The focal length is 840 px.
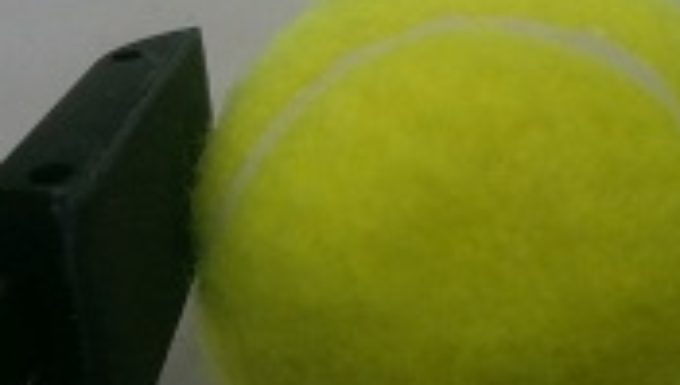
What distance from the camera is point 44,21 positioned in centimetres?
12.5

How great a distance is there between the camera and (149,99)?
0.091 meters

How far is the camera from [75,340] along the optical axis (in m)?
0.079

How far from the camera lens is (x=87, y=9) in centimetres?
12.6

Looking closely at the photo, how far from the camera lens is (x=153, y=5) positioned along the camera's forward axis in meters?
0.126

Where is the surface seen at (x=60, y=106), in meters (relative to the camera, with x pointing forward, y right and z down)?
(0.090, -0.028, -0.009)

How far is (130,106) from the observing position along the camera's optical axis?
0.088m

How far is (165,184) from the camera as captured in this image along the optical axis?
0.093 meters

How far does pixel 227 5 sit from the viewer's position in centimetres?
12.6

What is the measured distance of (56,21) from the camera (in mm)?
125
